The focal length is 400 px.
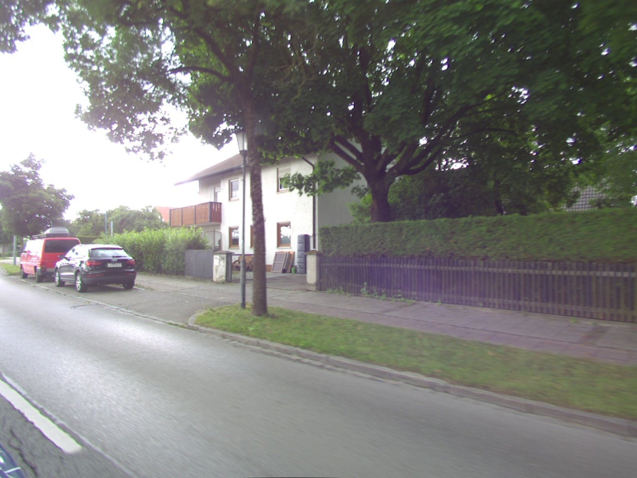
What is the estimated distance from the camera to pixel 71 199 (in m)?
23.2

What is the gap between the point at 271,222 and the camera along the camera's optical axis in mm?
20557

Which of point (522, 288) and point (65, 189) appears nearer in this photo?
point (522, 288)

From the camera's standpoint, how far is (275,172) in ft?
67.1

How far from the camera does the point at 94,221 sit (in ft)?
141

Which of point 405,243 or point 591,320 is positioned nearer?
point 591,320

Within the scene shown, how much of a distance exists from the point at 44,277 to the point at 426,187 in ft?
52.5

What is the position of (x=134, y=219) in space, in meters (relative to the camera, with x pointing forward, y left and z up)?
(36.30, 17.30, 1.77)

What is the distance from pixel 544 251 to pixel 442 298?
240 cm

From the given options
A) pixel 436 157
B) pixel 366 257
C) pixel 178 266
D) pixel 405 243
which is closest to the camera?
pixel 405 243

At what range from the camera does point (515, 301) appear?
27.8 ft

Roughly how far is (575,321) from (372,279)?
4.93 metres

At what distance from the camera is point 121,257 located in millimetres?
14045

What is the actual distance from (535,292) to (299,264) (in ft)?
37.4

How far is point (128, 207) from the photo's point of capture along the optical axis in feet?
126

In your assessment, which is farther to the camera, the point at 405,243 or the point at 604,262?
the point at 405,243

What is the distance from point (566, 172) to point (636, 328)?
23.2ft

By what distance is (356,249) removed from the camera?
1120cm

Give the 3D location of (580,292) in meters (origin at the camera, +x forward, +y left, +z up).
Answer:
(7.73, -4.87, -0.98)

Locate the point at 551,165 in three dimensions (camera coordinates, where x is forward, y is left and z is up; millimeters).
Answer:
(12932, -7301, 2255)

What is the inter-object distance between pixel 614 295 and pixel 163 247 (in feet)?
57.9

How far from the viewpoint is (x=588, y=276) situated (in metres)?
7.71

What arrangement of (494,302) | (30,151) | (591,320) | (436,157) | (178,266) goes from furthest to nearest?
(30,151) > (178,266) > (436,157) > (494,302) > (591,320)
